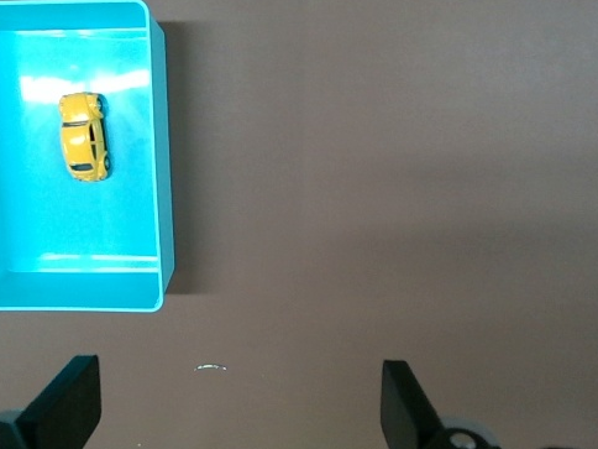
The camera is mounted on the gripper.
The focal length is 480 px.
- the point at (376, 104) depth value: 57.3 cm.
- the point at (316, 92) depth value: 56.8 cm.
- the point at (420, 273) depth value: 61.9 cm.
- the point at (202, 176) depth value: 58.4 cm.
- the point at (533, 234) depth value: 61.4 cm.
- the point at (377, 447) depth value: 66.8 cm.
